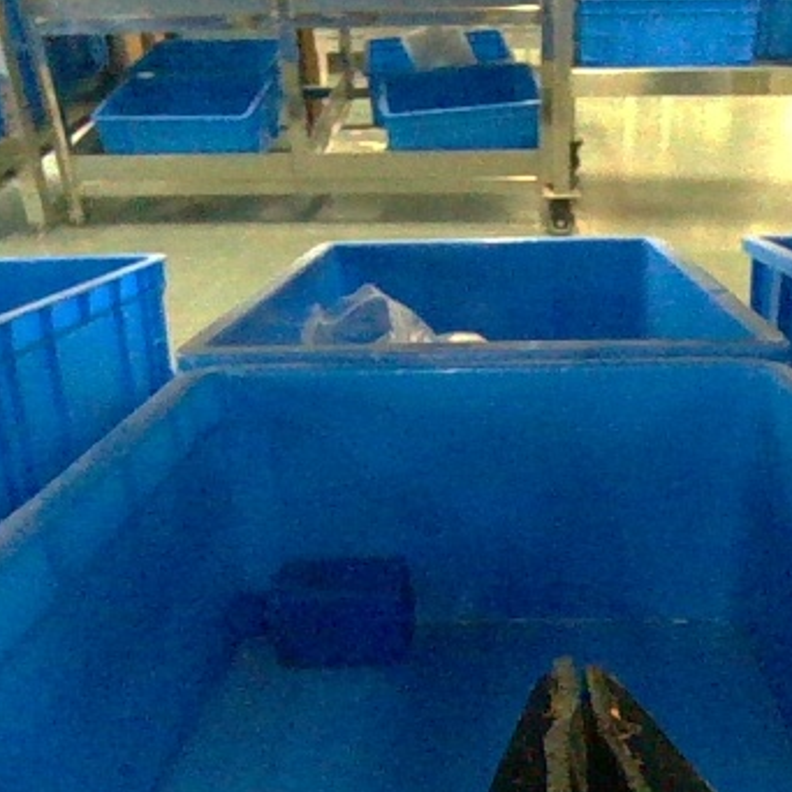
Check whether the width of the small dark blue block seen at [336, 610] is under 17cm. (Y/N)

Y

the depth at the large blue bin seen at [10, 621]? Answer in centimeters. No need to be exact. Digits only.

29

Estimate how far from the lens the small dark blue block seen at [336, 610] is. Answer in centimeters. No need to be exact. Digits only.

50

